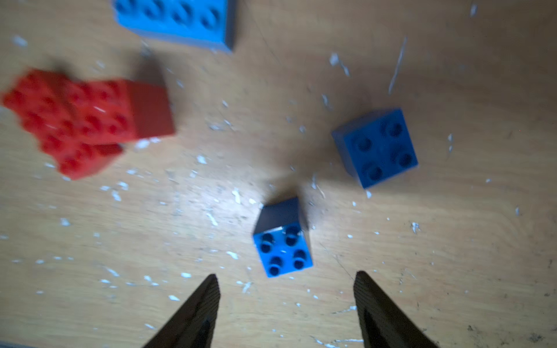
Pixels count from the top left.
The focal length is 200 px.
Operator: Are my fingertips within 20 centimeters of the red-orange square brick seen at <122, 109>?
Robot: Yes
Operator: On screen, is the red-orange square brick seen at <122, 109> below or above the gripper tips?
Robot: Above.
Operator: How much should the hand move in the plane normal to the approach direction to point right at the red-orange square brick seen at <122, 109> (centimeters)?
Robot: 8.8 centimeters to the left, 6.9 centimeters up.
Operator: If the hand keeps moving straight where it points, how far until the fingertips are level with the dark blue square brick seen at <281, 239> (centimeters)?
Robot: Approx. 2.8 centimeters.
